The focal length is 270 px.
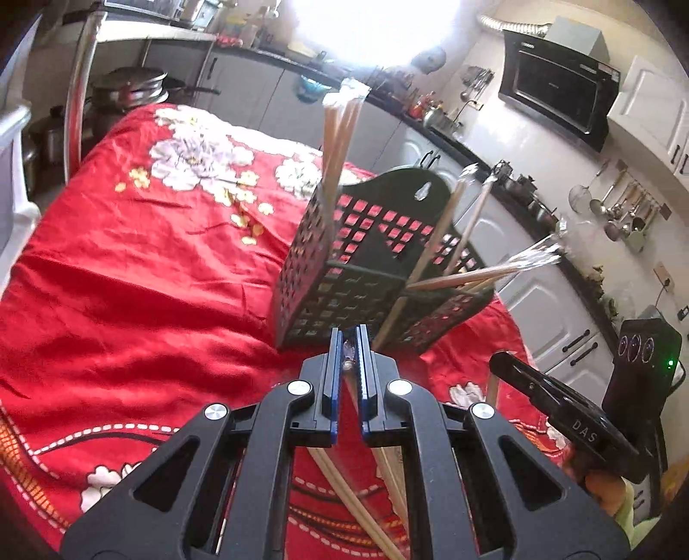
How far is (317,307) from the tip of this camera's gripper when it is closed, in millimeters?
56

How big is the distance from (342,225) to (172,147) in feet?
1.00

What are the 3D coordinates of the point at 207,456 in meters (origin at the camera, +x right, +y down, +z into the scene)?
(-0.033, 0.045, 0.047)

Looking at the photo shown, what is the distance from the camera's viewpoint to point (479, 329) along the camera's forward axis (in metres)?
0.36

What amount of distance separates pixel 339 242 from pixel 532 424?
0.39m

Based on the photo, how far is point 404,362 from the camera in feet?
0.85

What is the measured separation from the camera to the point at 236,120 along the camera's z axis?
1.20 meters

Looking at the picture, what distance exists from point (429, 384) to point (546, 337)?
0.82m

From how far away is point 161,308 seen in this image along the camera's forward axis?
169 mm

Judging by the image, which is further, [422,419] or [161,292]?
[161,292]

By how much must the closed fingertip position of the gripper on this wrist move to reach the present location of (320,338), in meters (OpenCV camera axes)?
(-0.019, 0.019, 0.087)

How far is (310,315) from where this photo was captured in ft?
0.62

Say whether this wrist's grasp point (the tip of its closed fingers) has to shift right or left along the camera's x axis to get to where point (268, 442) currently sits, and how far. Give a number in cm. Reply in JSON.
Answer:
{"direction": "left", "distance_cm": 1.8}

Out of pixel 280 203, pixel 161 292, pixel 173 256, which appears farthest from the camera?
pixel 280 203

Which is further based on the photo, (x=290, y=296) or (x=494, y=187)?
(x=494, y=187)

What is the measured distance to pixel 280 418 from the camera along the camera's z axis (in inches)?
2.51

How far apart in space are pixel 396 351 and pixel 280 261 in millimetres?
153

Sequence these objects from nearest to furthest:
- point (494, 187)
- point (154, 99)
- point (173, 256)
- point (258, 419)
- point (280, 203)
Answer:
1. point (258, 419)
2. point (173, 256)
3. point (280, 203)
4. point (154, 99)
5. point (494, 187)

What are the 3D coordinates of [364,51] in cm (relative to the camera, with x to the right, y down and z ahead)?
(15.1, -166.9, 146.1)

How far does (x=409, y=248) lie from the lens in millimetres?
243

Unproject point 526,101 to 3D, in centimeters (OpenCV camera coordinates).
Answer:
(117.4, -111.7, 112.3)

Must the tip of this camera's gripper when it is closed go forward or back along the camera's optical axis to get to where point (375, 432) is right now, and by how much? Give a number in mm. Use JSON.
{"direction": "back", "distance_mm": 65}

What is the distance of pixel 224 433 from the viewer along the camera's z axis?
0.06 meters

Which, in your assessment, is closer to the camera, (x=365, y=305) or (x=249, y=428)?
(x=249, y=428)

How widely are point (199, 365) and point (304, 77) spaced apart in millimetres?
1417

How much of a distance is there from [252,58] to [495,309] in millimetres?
1473

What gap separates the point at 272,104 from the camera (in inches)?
46.98
